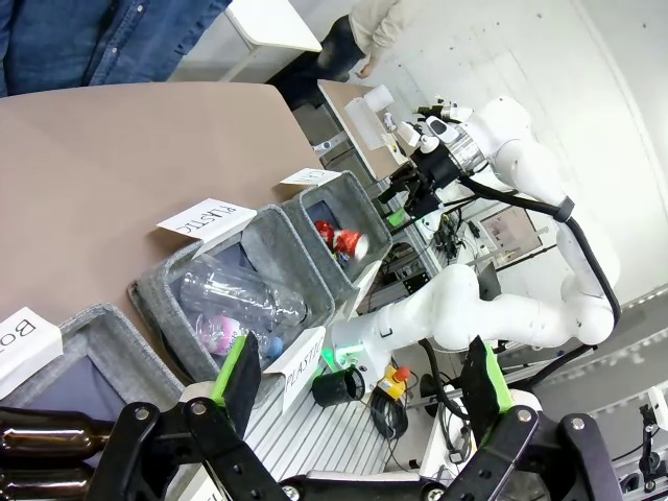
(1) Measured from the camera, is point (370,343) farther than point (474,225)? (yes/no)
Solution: No
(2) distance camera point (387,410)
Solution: Approx. 103.4 centimeters
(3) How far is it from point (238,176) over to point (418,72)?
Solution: Approx. 311.4 centimeters
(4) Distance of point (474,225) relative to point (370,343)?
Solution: Approx. 221.2 centimeters
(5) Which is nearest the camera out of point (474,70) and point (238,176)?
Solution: Point (238,176)
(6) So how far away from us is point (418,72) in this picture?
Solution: Approx. 324.0 centimeters
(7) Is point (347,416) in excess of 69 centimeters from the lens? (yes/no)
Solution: Yes
